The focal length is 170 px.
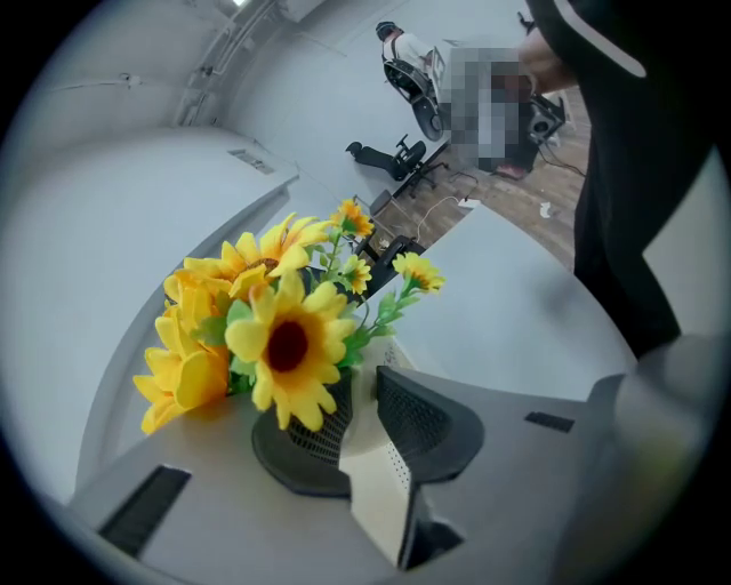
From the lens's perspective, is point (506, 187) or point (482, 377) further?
point (506, 187)

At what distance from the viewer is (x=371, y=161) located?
1.877 m

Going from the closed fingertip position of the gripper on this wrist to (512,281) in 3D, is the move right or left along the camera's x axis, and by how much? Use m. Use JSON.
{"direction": "right", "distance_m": 0.273}

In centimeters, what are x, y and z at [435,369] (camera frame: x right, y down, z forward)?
(14.7, 16.8, 31.3)

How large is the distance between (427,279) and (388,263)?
0.992 meters

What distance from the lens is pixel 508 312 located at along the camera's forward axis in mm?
249

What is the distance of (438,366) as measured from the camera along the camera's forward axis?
313mm

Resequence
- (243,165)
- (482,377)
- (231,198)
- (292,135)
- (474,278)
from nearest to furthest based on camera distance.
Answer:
(482,377), (474,278), (231,198), (243,165), (292,135)

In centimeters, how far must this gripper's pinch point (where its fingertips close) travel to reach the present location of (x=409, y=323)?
33.7

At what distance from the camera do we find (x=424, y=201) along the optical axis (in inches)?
74.46

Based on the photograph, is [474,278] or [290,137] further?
[290,137]

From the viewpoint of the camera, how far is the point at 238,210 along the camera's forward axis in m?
0.904

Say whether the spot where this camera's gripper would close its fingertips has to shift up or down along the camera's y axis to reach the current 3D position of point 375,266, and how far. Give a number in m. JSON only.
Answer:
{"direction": "up", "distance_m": 0.198}

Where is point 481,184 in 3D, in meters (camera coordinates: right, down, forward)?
(1.128, -0.979, 1.304)

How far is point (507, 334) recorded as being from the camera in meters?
0.236

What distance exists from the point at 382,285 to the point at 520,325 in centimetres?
91.6

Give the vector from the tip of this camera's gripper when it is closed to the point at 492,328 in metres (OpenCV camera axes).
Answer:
(0.225, 0.021, 0.151)

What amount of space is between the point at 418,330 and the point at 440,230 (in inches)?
55.57

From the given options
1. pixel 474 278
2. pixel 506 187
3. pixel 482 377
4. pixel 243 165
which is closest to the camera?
pixel 482 377

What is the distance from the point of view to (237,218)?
0.935 metres

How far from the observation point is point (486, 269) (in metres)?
0.320

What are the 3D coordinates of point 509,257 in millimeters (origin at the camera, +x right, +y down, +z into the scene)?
(297, -59, 283)

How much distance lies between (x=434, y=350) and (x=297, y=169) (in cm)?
272.2

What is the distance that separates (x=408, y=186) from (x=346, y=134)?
116.0 cm

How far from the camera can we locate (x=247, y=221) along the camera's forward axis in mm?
1105

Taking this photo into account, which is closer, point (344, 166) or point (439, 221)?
point (439, 221)

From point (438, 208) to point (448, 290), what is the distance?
5.381 feet
